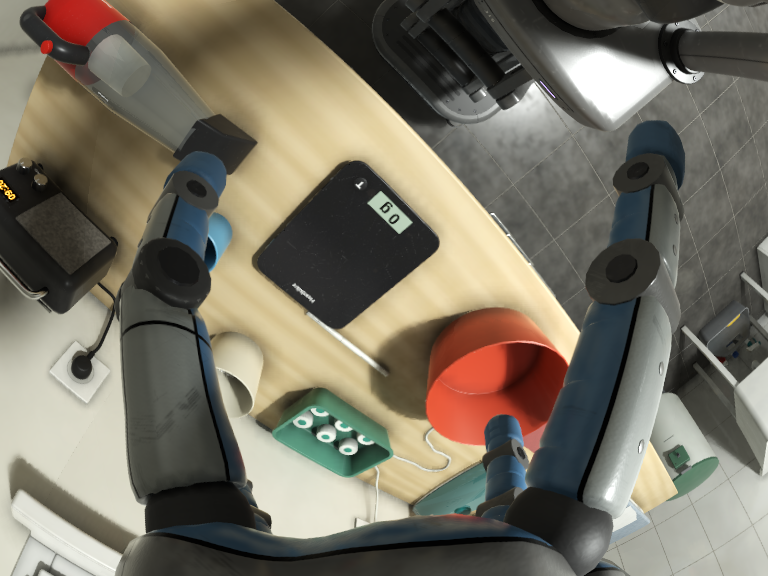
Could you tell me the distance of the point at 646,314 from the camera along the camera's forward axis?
48mm

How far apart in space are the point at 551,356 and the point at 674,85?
4.550ft

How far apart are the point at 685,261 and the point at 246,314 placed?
75.99 inches

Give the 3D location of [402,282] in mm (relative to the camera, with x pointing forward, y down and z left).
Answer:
(566, -8, -27)

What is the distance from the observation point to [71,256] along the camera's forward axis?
41.9 centimetres

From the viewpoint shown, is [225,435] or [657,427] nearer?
[225,435]

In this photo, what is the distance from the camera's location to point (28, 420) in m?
0.362

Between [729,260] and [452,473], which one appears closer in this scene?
[452,473]

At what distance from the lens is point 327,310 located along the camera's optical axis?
1.870 ft

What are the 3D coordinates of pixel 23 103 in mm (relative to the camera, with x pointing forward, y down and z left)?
(612, -494, 965)

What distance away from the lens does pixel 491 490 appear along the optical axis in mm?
113

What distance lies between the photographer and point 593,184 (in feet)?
4.330

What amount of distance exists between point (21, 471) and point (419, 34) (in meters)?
1.092

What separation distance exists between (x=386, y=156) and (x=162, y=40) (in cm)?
35.5

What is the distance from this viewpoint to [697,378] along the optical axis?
1859mm

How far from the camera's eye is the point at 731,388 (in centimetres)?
161.3

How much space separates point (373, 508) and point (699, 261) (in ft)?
6.138

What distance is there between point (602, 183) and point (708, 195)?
25.44 inches

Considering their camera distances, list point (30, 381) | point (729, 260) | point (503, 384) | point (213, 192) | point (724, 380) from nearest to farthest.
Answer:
point (213, 192), point (30, 381), point (503, 384), point (729, 260), point (724, 380)

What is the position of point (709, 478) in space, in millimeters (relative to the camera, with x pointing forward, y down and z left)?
(1412, 1074, -1835)

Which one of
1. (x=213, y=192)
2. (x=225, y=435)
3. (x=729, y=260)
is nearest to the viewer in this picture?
(x=225, y=435)

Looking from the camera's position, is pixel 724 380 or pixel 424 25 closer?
pixel 424 25

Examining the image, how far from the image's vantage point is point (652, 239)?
0.055m
